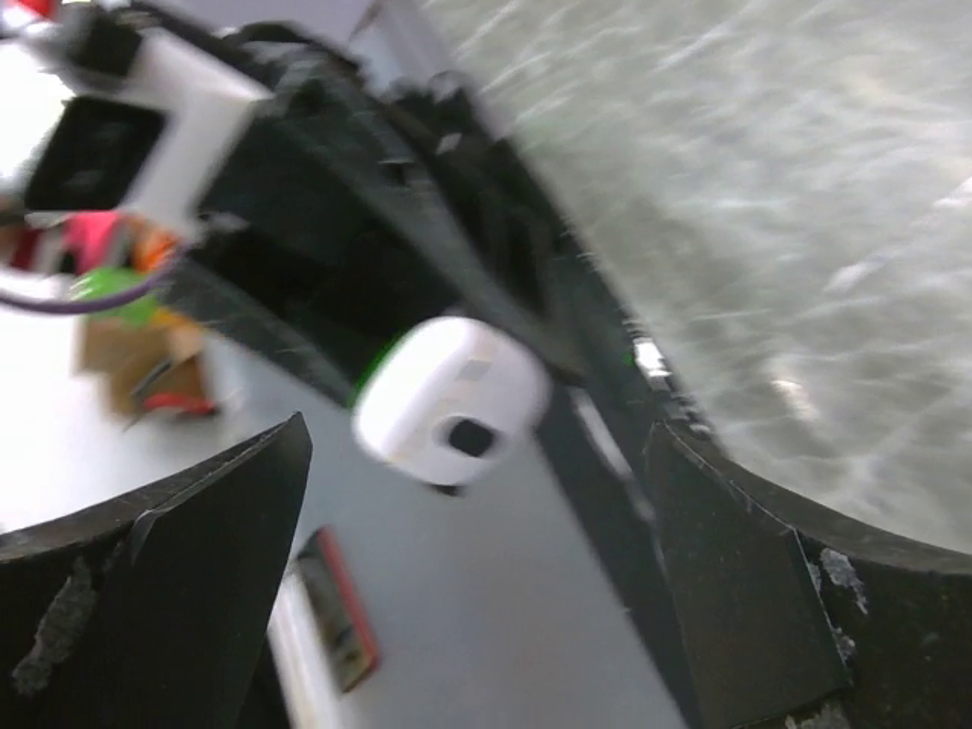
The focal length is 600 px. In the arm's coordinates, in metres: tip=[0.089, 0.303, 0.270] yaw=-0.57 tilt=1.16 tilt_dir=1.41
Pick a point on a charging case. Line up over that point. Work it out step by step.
Charging case: pixel (460, 391)
Where the gripper would land: (804, 434)
Error right in the picture: about -0.015 m
Error up in the picture: about 0.013 m
Picture right, in the arm's axes = (cos(yaw), sin(yaw)) = (cos(-0.57), sin(-0.57)) = (0.842, -0.540)
Picture up, in the arm's axes = (-sin(yaw), cos(yaw)) = (0.540, 0.842)
Move = error right * picture right + error up * picture up = -0.015 * (0.842, -0.540) + 0.013 * (0.540, 0.842) = (-0.006, 0.019) m
New position = tip + move = (0.089, 0.303) + (-0.006, 0.019) = (0.083, 0.322) m
Length of the move = sqrt((-0.006)^2 + 0.019^2) = 0.01992 m
Already lined up (within 0.02 m)? 0.01992 < 0.02, so yes
